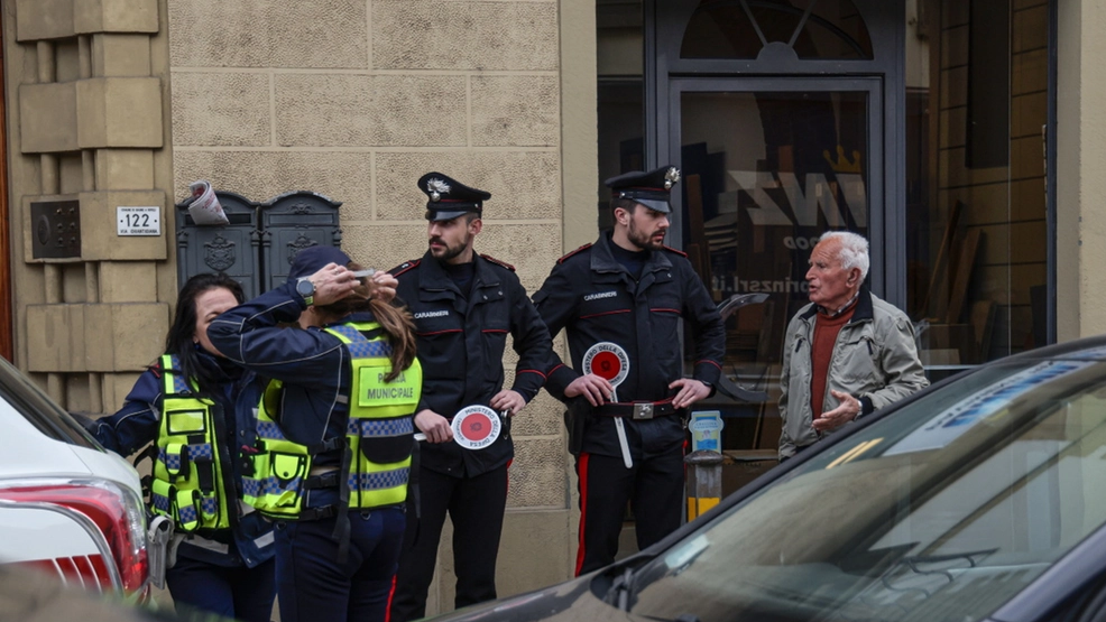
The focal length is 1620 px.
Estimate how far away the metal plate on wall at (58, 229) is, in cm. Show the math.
Opposite edges: (55, 200), (55, 258)
True size ≈ 29.1 cm
Size in the image = 258 - 200 = 58 px
Depth = focal length · true size / size in the image = 1620 · 29.1 / 58 = 812.8 cm
